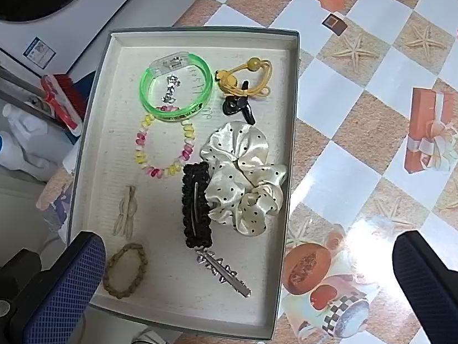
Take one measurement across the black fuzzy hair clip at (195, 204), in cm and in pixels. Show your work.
True span ≈ 8.0 cm
Opposite edges: (194, 163), (197, 247)
Apparent span = √((197 - 194)² + (247 - 163)²) = 84 px
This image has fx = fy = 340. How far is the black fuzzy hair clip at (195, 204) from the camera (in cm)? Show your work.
Depth = focal length × true span / apparent span = 340 × 8.0 / 84 = 32.4 cm
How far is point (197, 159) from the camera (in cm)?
33.2
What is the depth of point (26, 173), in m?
0.880
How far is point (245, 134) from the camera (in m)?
0.316
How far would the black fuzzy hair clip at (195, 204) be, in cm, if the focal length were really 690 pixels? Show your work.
Depth = focal length × true span / apparent span = 690 × 8.0 / 84 = 65.7 cm
